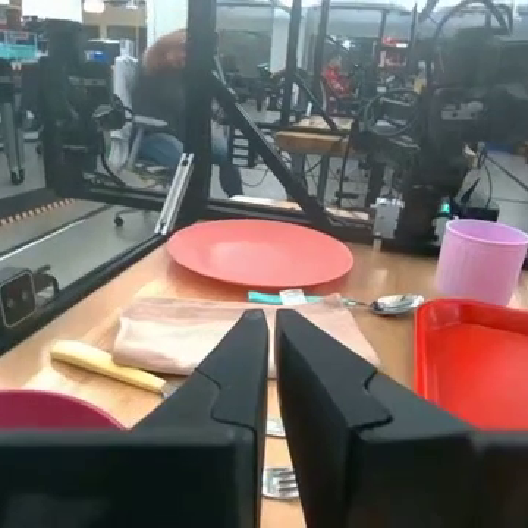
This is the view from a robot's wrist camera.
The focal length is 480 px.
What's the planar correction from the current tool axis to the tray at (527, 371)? Shift 264 millimetres to the right and 188 millimetres down.
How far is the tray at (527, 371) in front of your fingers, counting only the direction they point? The tray at (527, 371) is 273 millimetres ahead.
